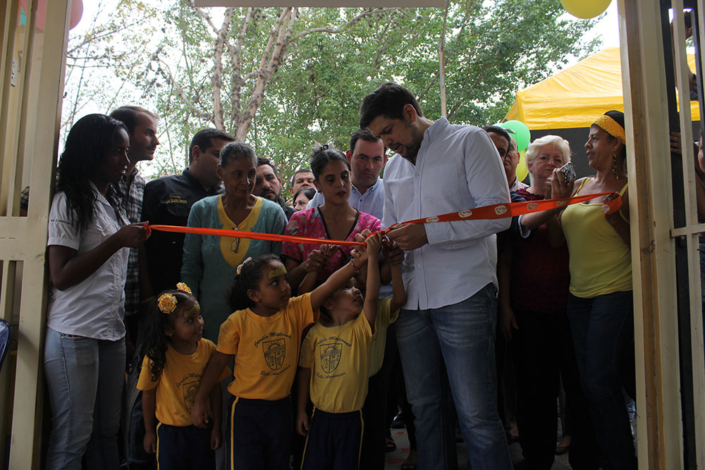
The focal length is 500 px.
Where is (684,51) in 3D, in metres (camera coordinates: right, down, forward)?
(1.57, -0.87, 2.38)

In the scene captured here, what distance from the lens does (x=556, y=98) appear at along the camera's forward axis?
7.34 m

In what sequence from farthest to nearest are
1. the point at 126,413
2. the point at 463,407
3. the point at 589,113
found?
the point at 589,113 > the point at 126,413 > the point at 463,407

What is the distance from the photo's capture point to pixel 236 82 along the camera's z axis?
1263 cm

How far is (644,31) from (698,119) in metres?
4.82

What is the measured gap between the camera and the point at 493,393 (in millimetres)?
2584

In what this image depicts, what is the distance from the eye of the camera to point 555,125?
7145mm

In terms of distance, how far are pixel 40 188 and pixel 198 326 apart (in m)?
1.20

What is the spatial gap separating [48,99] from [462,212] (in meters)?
2.45

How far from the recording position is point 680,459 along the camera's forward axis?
2402mm

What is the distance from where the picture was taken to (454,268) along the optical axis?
8.75 feet

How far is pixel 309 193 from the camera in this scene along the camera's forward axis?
19.2 feet

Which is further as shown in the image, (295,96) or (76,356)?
(295,96)

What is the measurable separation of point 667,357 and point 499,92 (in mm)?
14296

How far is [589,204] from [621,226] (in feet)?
0.83

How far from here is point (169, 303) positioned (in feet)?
9.75

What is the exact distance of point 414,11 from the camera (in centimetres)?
1609

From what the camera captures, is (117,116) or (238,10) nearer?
(117,116)

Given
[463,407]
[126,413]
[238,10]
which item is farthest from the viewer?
[238,10]

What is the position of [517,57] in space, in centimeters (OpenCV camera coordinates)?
(504, -541, 1527)

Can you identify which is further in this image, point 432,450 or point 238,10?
point 238,10

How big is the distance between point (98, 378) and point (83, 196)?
1036 mm

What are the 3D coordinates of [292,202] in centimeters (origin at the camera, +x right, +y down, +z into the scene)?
(-86, -46, 714)
